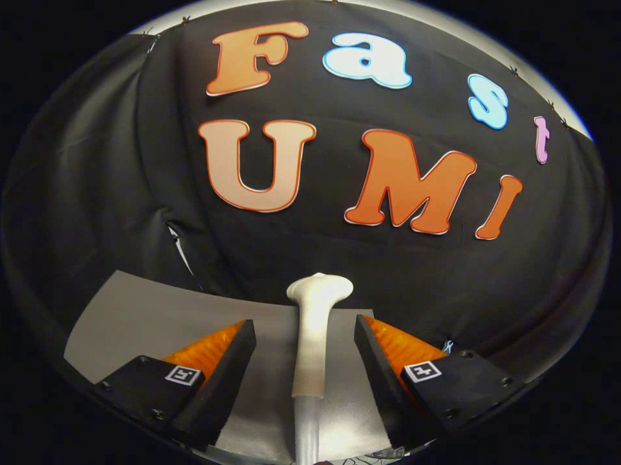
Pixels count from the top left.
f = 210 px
**Question:** Roughly how much farther back than pixel (431, 114) is pixel (228, 279)?
**Answer:** About 439 millimeters.

**Question:** For this image, determine the depth of pixel (238, 122).
**Answer:** About 512 millimeters.

**Question:** distance camera pixel (389, 169)
**Answer:** About 521 millimeters.

**Question:** Straight-line distance, pixel (218, 182) to pixel (228, 279)?
**Answer:** About 487 millimeters.

**Question:** Is pixel (340, 319) nearer the camera than pixel (218, 182) is?
**Answer:** Yes.

